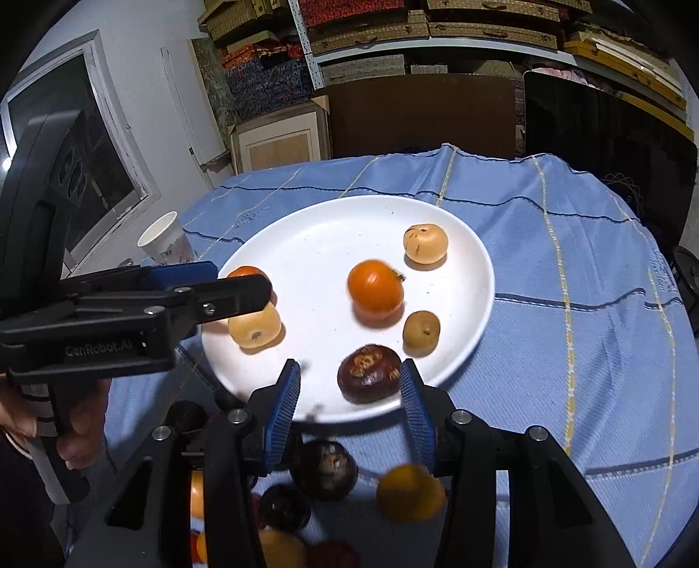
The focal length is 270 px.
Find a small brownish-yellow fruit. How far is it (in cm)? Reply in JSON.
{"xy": [426, 243], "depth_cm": 22.2}
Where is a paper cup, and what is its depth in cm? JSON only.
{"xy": [164, 241], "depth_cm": 28.8}
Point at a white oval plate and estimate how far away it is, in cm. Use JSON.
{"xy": [309, 251], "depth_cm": 29.5}
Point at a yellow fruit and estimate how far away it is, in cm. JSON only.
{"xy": [409, 496], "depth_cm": 10.6}
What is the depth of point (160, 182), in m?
1.039
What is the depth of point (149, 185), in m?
1.005
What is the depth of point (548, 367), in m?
0.156
